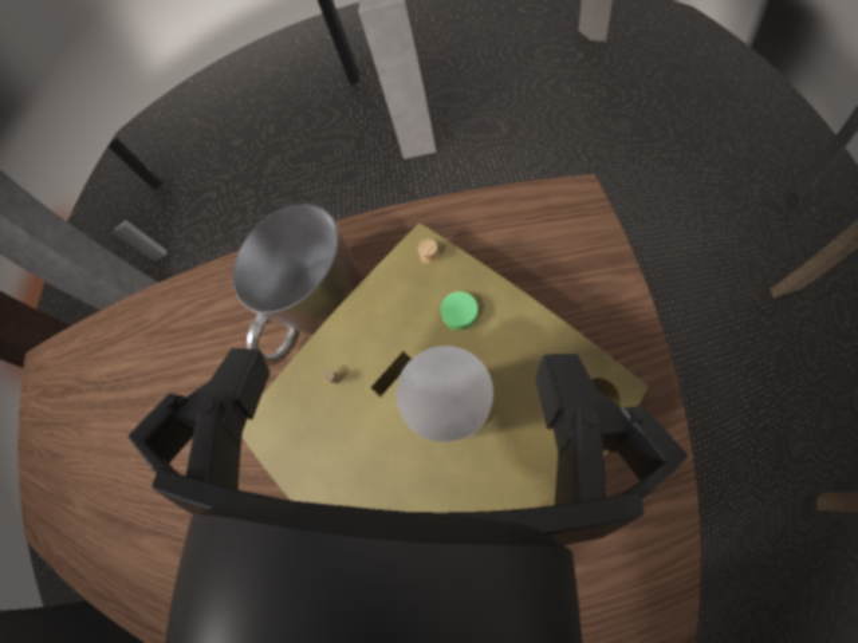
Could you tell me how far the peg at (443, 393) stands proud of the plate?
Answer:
2.7 inches
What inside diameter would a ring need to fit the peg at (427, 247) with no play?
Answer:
0.5 inches
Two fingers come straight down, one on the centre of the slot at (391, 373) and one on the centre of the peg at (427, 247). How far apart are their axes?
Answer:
3.3 inches
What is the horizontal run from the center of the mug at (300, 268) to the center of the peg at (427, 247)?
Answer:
4.2 inches
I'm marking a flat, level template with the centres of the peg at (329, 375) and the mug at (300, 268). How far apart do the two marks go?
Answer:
3.9 inches
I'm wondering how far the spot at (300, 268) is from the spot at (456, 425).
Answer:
9.5 inches
